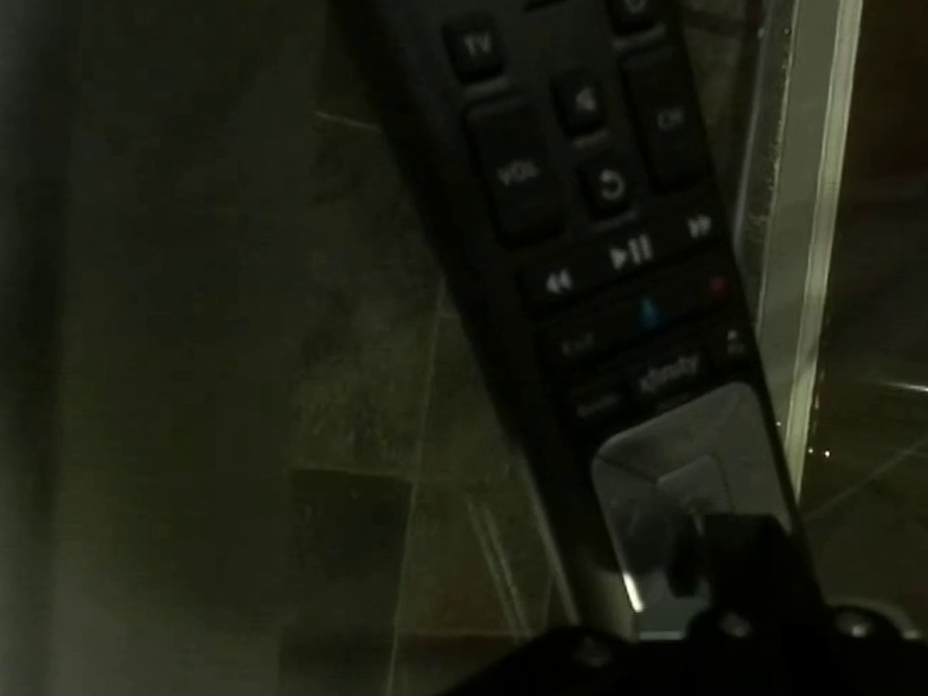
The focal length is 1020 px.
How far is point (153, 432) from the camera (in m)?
0.167
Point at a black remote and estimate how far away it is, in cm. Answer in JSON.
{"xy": [515, 50], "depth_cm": 14.7}
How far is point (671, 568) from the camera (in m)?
0.170
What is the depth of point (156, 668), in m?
0.174
